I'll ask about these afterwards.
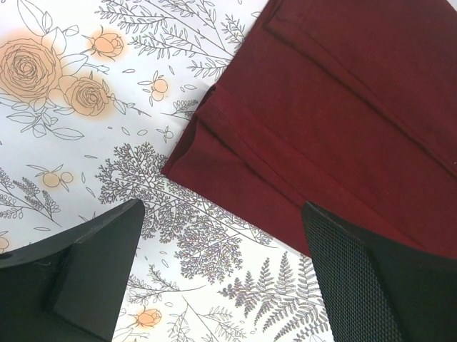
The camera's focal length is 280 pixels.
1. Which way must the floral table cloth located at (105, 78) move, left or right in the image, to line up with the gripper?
Right
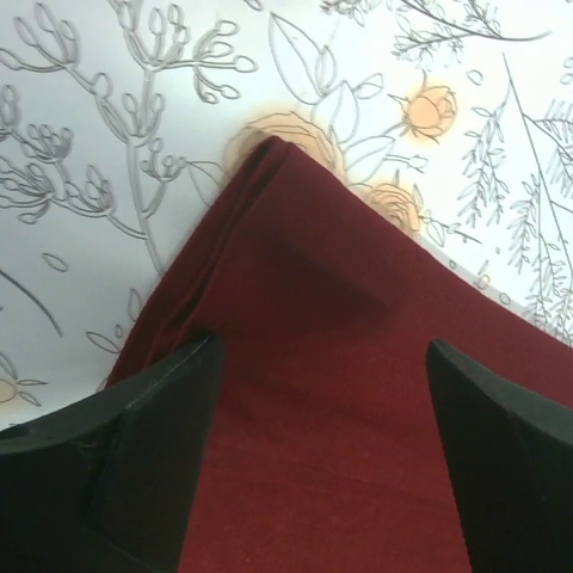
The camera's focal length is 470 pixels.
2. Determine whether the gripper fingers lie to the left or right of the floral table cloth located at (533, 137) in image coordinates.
Left
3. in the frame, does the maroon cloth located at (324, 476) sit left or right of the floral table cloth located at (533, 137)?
Left
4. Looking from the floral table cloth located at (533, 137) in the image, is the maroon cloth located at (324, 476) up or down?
Down
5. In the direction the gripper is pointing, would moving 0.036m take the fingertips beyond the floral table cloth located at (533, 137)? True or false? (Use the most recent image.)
False
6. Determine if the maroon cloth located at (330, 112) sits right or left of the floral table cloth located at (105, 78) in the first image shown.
Right
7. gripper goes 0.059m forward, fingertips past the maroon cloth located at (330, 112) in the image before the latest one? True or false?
False
